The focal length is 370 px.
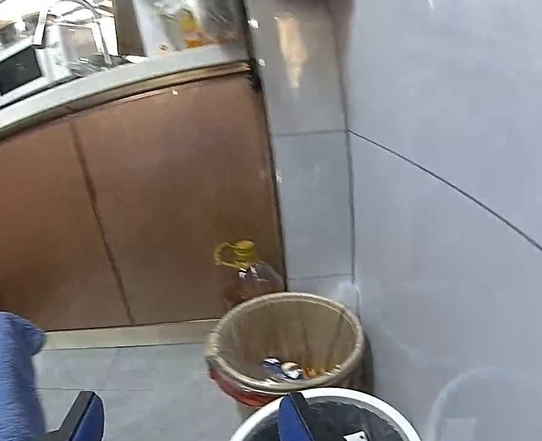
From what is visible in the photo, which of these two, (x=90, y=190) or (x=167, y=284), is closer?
(x=90, y=190)

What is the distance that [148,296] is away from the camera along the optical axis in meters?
0.978

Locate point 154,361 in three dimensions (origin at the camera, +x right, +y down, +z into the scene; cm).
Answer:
(-33.7, 40.7, 98.5)

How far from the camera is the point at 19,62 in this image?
117.9 centimetres

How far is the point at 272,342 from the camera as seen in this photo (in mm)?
774

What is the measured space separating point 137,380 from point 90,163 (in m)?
0.604

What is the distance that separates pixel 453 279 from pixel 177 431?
71.6cm

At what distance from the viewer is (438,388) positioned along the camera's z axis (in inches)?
13.68

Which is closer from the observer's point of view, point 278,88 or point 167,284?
point 278,88

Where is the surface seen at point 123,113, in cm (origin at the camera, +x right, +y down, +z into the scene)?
(-32.8, -26.5, 80.4)

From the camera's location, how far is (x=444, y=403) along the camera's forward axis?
327 mm

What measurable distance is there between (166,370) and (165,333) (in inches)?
4.73

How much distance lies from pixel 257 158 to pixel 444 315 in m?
0.606

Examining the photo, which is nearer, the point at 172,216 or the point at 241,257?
the point at 241,257

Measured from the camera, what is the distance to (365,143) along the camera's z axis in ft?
1.882

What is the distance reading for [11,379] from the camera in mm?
301

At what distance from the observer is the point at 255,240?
933 mm
